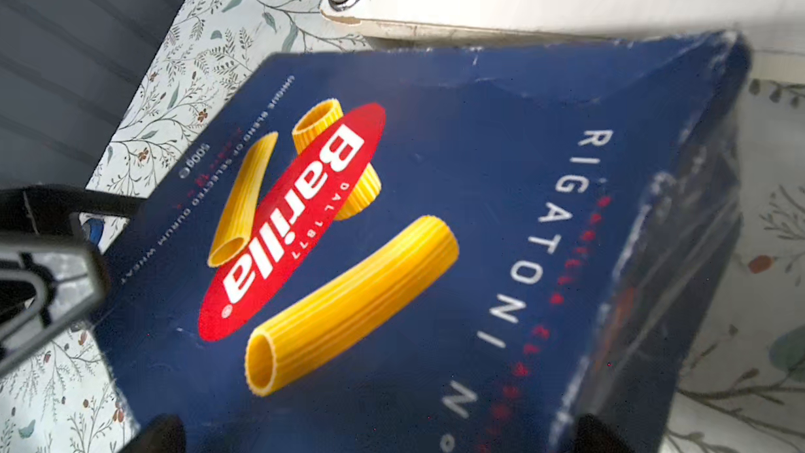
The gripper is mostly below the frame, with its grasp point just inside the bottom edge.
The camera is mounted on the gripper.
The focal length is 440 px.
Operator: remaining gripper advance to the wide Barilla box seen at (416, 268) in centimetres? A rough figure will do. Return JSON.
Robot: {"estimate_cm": 2}
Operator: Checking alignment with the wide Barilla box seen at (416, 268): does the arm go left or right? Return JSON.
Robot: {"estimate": "right"}
